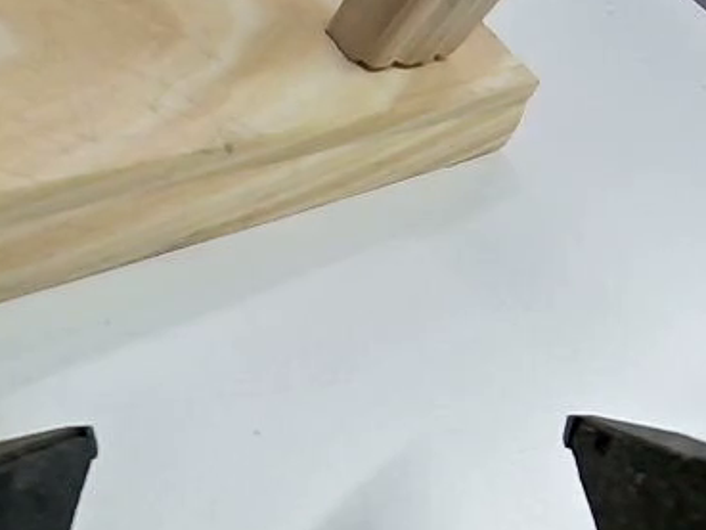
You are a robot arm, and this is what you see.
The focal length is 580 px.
The camera depth at the board at column 127, row 132 is 5.3 inches.
The distance from the camera to point column 282, row 381 is 5.3 inches.
In the real scene, point column 10, row 435 and point column 184, row 519 are separated by 1.5 inches, point to point.
When point column 88, row 286 and point column 10, row 435 are compared by camera distance, the farther is point column 88, row 286.
Relative to the camera, point column 339, row 270 sits at a depth of 6.5 inches.
The picture puts point column 433, row 2 at a depth of 6.8 inches.
The distance from point column 88, row 286 to the board at column 127, row 132 is 1.4 inches.
From where the picture was taken, point column 64, row 138 is about 5.0 inches away.
